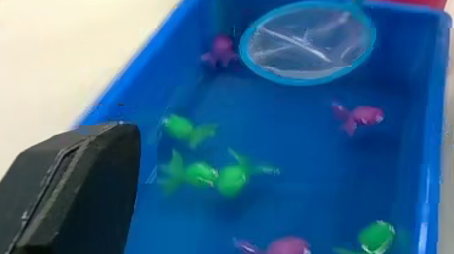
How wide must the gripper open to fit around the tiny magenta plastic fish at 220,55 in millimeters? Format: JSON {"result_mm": 23}
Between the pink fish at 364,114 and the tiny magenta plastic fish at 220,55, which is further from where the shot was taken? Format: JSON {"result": "tiny magenta plastic fish"}
